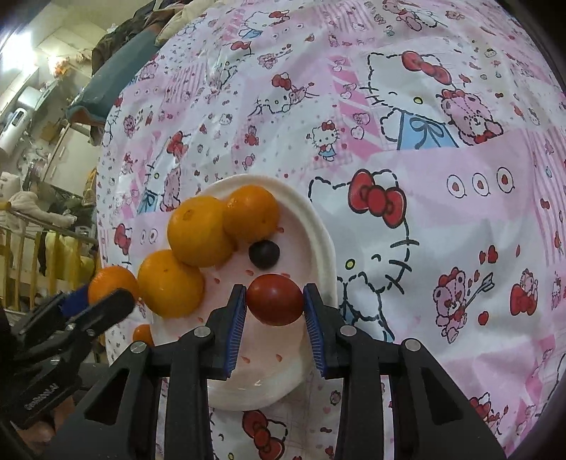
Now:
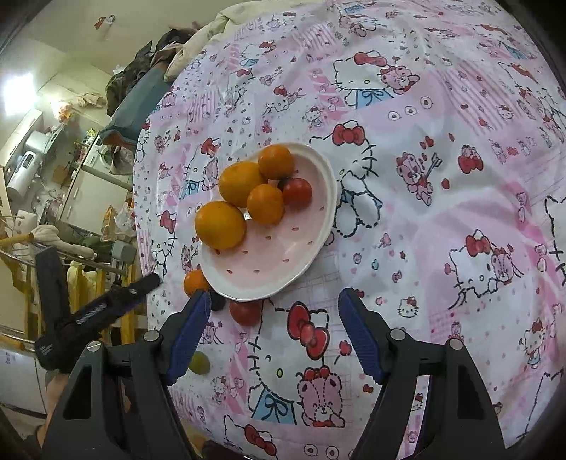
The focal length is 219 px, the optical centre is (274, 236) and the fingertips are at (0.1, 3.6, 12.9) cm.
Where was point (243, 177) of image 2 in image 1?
[198, 232]
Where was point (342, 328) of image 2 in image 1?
[299, 447]
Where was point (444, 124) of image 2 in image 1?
[519, 231]
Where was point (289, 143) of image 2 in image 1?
[276, 184]
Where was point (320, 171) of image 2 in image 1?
[314, 251]
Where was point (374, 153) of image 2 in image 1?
[412, 256]
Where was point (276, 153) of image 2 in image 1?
[253, 201]
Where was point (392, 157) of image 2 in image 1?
[435, 271]
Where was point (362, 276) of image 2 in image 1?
[334, 420]
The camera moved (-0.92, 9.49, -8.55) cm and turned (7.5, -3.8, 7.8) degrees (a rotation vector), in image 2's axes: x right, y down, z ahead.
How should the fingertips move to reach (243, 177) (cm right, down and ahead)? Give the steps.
Match in image 1: (198, 232)
Lens distortion: small
With the camera's turn undone = (198, 232) rotated by (-7.5, 3.8, -7.8) degrees = (215, 270)
Shift in y = 270 − 177 = 93 px
Pixels from centre = 270 − 236 = 34 px
Depth = (focal length × move down − pixels from centre × move ahead) / shift = (219 × 9.49 − 34 × (-8.55)) / 93 = (2078.31 − (-290.7)) / 93 = 2369.01 / 93 = 25.5 cm
Right of the camera ≈ -3.7 cm
Down from the camera ≈ -7.1 cm
Offset = (right, down, depth) − fingertips = (-3.7, -7.1, 25.5) − (0.1, 3.6, 12.9) = (-3.8, -10.7, 12.6) cm
Would the fingertips close on that exact spot? no
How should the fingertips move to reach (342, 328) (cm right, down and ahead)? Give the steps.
Match in image 1: (299, 447)
Lens distortion: too large to triangulate
Estimated depth ≈ 17.2 cm
Right of the camera ≈ 5.9 cm
Down from the camera ≈ 8.1 cm
Offset = (right, down, depth) − fingertips = (5.9, 8.1, 17.2) − (0.1, 3.6, 12.9) = (5.8, 4.5, 4.3) cm
Would the fingertips close on that exact spot? no
